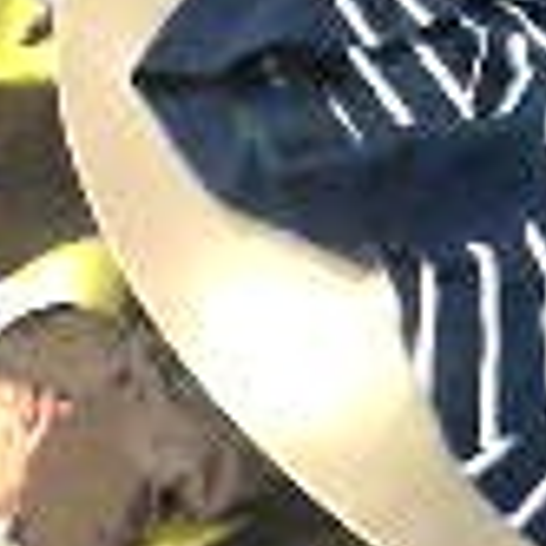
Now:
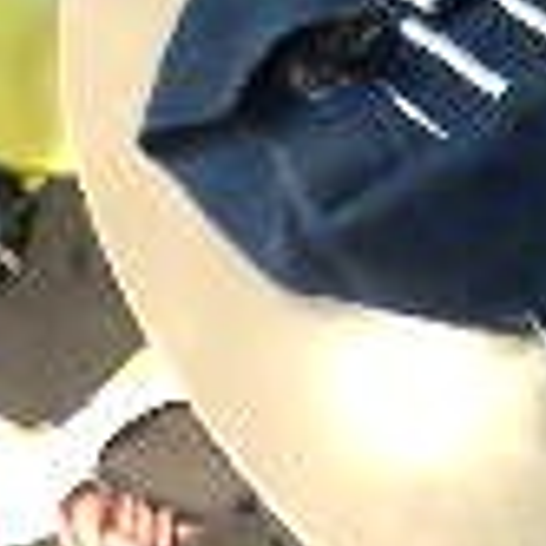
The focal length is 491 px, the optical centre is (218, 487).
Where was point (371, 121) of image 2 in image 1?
[311, 111]
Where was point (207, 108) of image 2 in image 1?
[199, 66]
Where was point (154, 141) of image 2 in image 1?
[144, 79]
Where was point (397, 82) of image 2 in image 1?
[336, 89]
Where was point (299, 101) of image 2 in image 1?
[265, 82]
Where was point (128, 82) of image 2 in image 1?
[128, 28]
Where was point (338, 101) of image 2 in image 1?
[292, 90]
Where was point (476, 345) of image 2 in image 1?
[349, 266]
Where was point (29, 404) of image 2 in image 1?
out of view
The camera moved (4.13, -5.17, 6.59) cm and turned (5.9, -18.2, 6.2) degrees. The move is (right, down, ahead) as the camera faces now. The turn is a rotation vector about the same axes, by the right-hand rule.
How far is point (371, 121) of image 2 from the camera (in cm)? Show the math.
Same point in image 1: (311, 111)
Lens distortion: too large to triangulate
Depth ≈ 13.4 cm
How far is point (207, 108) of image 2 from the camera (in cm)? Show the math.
Same point in image 1: (199, 66)
Lens distortion: too large to triangulate
Depth ≈ 16.0 cm
